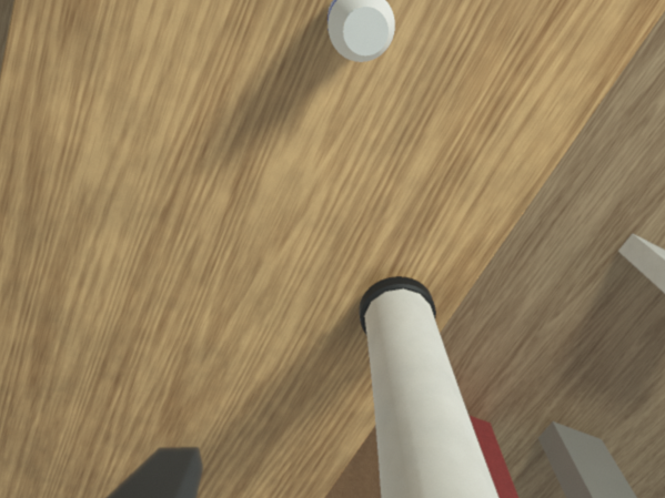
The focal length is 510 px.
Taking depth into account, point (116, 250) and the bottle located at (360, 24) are 0.38m apart.
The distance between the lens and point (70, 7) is 0.45m.
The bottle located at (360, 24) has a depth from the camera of 0.33m.
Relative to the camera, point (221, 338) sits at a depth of 0.62m.
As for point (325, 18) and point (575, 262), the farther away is point (575, 262).
